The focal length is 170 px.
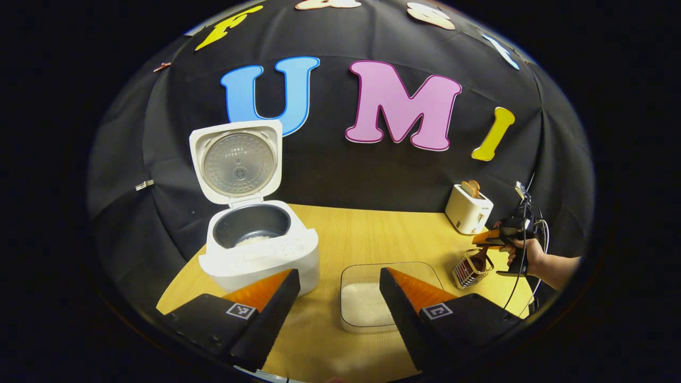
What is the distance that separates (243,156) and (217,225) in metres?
0.214

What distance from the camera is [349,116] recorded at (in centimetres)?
45.0

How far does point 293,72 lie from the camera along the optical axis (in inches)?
13.89

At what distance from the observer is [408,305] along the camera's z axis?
0.079 metres

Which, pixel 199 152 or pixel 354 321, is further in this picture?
pixel 199 152

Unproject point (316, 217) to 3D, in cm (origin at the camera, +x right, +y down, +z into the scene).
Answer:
(-9.0, 9.3, 65.5)

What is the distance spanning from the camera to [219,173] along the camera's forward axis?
0.366 meters

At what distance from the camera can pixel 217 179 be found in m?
0.371

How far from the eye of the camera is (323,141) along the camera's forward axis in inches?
20.02

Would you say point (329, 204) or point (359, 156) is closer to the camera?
point (359, 156)

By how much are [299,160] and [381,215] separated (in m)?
0.410

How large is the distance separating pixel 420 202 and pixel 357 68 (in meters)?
0.615

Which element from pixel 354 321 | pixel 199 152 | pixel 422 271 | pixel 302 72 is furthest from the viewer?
pixel 422 271

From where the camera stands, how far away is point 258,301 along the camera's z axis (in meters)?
0.081

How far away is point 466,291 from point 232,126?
0.783 metres

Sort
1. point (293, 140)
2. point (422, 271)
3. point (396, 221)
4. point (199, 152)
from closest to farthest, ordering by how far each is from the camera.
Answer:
point (199, 152), point (422, 271), point (293, 140), point (396, 221)

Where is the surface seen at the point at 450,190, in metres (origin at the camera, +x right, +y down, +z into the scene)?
(0.471, -0.030, 0.619)

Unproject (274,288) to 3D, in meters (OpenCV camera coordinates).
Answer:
(-0.048, 0.077, 0.103)

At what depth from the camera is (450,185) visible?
1.973 feet

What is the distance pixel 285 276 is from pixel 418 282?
0.360 ft

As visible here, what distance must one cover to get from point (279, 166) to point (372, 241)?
15.78 inches

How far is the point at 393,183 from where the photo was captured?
2.006 ft
